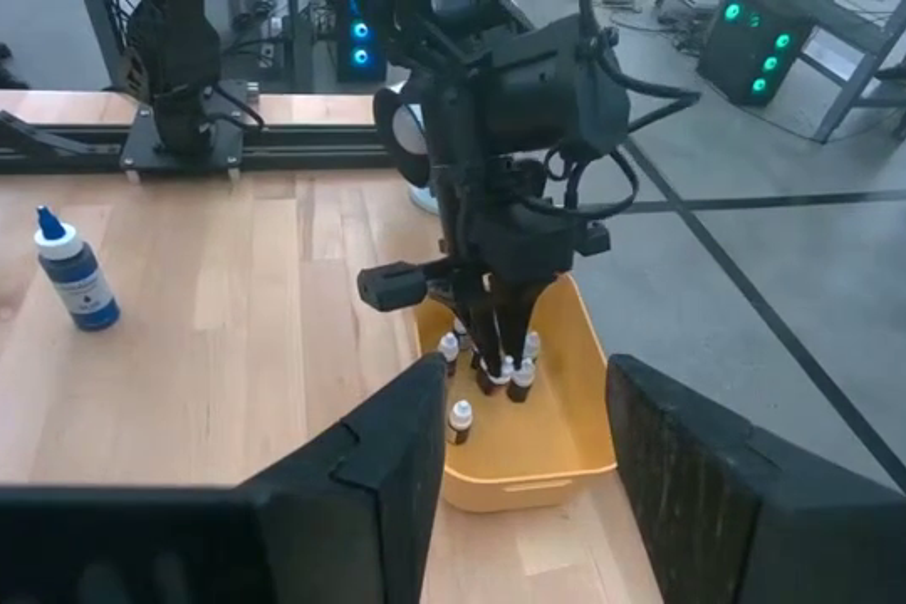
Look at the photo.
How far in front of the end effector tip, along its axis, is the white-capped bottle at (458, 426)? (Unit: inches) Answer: 10.3 inches.
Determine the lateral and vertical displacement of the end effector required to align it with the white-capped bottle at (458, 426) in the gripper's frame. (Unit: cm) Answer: It's 2.1 centimeters to the left and 18.6 centimeters down in the gripper's frame.
